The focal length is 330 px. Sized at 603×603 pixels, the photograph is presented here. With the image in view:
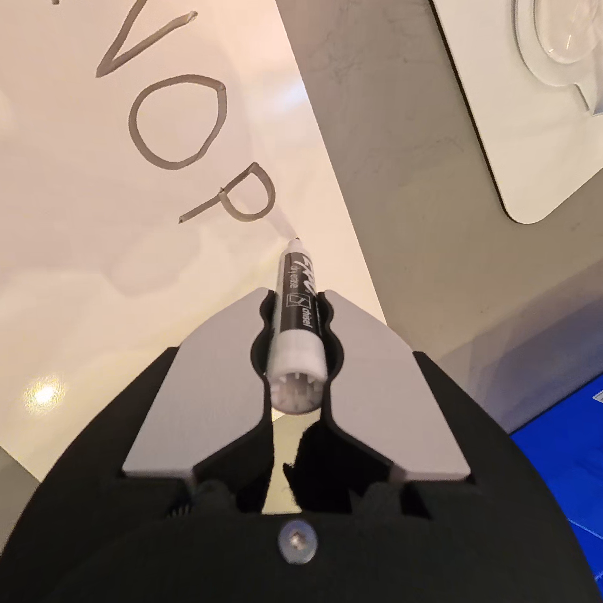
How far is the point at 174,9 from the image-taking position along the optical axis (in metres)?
0.152

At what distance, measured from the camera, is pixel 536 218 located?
0.249 m

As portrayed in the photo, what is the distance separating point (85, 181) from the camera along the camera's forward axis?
155 millimetres

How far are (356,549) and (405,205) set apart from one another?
0.202 m

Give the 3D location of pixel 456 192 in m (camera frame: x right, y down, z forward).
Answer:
(0.105, -0.073, 0.224)

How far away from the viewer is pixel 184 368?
0.086 metres

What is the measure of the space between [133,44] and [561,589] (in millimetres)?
219

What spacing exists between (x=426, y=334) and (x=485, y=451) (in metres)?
0.188

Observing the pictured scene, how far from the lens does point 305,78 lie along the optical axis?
0.177 metres

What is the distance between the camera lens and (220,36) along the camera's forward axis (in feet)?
0.524

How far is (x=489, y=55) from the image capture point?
0.671 feet

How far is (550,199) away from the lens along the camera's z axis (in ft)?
0.816

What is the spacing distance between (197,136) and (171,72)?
2.8cm

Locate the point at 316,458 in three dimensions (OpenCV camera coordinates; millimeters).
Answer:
(11, 115, 233)

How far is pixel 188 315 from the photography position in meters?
0.184

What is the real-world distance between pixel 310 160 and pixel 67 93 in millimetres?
115

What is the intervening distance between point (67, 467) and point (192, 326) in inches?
5.03

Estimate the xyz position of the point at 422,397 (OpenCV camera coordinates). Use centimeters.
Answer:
(3.0, 2.4, 7.9)
